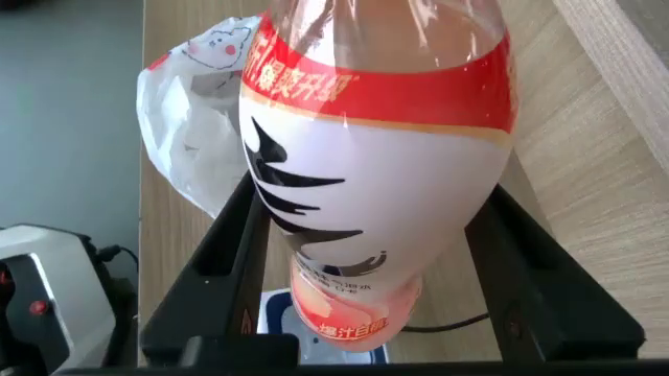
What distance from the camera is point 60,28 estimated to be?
1.26 m

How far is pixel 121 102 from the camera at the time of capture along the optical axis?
3.883 ft

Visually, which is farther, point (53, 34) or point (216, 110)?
point (53, 34)

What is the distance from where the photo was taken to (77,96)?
115.9cm

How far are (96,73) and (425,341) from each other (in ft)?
4.51

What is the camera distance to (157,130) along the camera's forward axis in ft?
1.17

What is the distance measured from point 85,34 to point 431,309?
4.992 feet

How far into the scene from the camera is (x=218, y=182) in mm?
334

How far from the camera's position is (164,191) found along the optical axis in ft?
1.29

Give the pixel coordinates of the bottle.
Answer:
(377, 157)

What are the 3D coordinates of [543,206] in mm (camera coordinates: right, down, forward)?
(290, 25, 473)

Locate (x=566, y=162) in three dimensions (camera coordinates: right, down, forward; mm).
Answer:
(293, -32, 429)

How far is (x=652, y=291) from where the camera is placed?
35.5 cm

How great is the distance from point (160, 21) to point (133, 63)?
3.113 feet

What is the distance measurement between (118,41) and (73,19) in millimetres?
186

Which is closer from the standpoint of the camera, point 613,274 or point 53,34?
point 613,274

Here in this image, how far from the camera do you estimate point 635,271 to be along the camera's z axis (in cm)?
36.8
